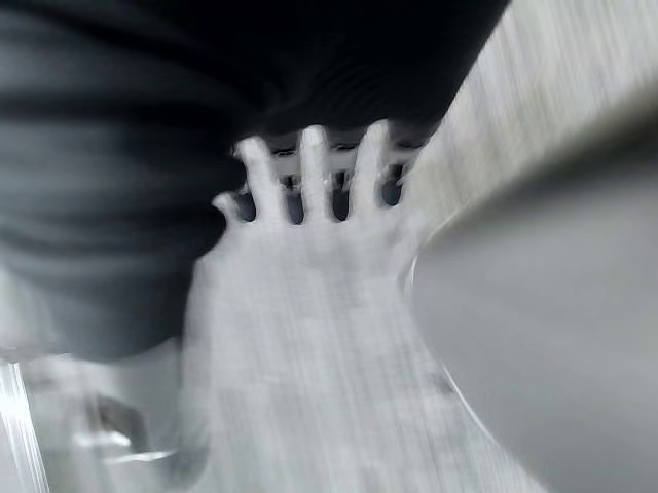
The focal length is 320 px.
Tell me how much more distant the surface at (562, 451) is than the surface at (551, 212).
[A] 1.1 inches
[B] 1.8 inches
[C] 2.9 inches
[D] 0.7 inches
[C]
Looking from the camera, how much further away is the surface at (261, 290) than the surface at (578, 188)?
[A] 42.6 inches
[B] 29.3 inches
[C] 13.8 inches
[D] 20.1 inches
[D]
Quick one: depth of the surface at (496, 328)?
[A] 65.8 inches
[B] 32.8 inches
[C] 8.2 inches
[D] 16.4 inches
[C]
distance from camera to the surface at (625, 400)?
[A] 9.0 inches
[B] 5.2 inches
[A]
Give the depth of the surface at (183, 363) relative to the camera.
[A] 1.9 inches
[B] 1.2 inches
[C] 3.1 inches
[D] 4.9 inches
[C]
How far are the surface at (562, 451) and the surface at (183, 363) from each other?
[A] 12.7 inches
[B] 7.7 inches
[A]
